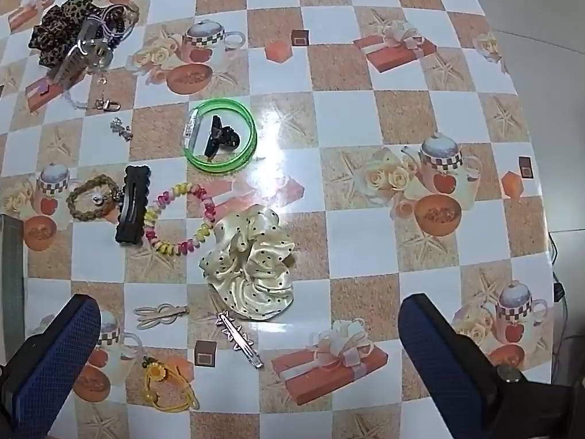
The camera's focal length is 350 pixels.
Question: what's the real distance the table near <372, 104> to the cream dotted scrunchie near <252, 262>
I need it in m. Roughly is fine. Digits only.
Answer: 0.21

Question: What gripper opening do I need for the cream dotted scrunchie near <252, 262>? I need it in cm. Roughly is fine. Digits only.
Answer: 8

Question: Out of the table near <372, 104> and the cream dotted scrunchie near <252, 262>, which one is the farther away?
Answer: table

